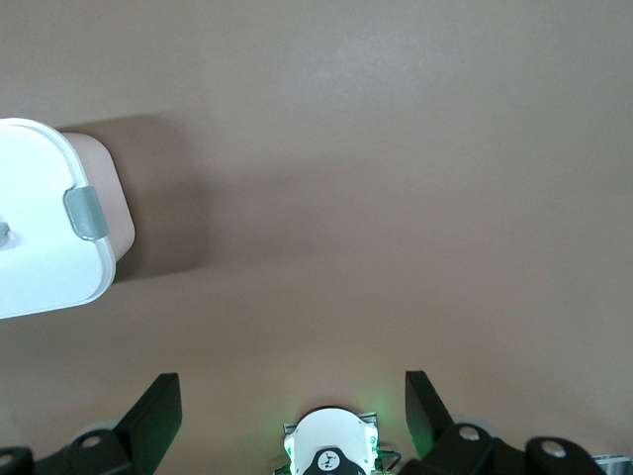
**Give the depth of the box at [49, 233] relative to the camera. Use centimetres.**
46.2

**does pixel [487, 88] sit further than 100 centimetres away from the lens
(yes/no)**
No

**Quick one: pixel [529, 344] or pixel [580, 158], which is farther out from the camera?**
pixel [529, 344]

**From the camera, how far is pixel [132, 94] in centimetres?**
55.4

**How far is pixel [339, 138] from me, looking through this camera in centimetres?**
58.1

**What depth would a depth sensor at the camera report for pixel [475, 177] in centimetres?**
60.5

**Distance from pixel [339, 138] to the box at [49, 233] in centimetres?**
40.6

